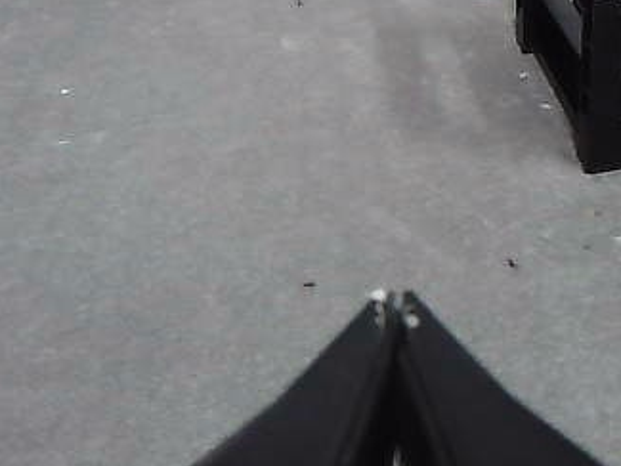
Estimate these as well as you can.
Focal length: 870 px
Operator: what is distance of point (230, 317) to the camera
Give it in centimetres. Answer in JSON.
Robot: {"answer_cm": 30.7}
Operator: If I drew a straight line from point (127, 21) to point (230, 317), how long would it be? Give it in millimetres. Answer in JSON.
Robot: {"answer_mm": 266}
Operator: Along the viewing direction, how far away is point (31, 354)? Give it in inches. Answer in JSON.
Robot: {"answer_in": 12.2}
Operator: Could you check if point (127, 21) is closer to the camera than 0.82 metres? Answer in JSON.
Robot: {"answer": true}
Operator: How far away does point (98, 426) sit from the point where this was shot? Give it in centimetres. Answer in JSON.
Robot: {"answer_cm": 28.1}
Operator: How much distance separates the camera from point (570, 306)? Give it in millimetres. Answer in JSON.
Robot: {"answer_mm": 286}
